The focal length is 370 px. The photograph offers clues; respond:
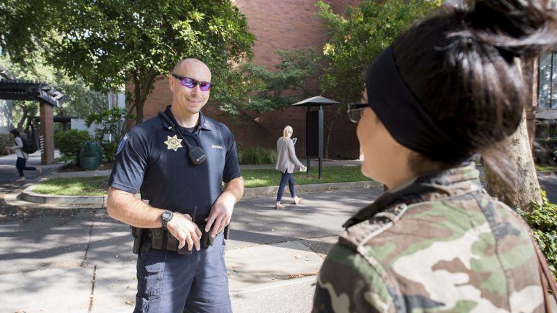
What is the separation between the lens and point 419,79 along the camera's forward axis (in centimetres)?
78

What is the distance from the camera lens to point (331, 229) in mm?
6473

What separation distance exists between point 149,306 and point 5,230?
19.6 feet

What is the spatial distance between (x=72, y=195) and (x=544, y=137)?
962 cm

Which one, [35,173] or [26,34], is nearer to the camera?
[26,34]

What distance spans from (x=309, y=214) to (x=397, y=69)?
6910mm

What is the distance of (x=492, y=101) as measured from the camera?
0.76m

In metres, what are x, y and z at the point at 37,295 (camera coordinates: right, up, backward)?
(-2.51, -1.45, -3.86)

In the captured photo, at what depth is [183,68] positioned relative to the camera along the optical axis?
245 cm

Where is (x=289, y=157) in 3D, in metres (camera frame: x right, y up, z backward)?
(0.25, -0.03, -8.66)

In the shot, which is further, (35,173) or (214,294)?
(35,173)

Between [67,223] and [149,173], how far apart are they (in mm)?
5770

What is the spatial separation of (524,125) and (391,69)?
12.9 ft

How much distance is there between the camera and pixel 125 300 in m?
3.72

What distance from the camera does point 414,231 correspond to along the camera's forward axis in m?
0.74

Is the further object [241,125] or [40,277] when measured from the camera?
[241,125]

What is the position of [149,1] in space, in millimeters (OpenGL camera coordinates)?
(-3162, 3799, -9047)

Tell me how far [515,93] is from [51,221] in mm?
8025

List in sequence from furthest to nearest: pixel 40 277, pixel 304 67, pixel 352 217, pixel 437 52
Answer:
pixel 304 67, pixel 40 277, pixel 352 217, pixel 437 52

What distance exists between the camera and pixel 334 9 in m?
21.7

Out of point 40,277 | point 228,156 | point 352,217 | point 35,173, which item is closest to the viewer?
point 352,217

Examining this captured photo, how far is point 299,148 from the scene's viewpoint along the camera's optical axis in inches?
841

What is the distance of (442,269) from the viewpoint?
73 centimetres
